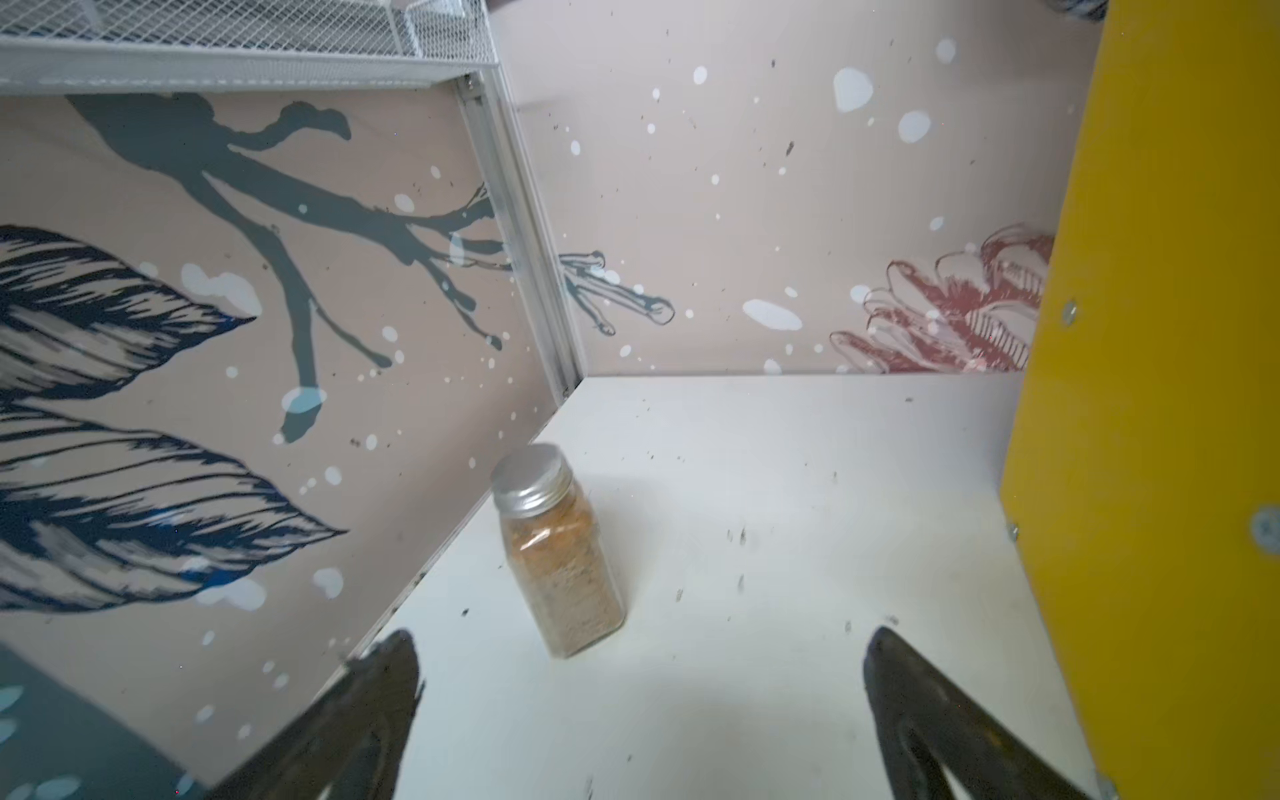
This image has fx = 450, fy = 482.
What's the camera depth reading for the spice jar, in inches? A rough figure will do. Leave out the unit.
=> 10
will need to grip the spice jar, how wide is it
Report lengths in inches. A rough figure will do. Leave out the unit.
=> 2
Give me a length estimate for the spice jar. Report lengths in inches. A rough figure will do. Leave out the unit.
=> 5
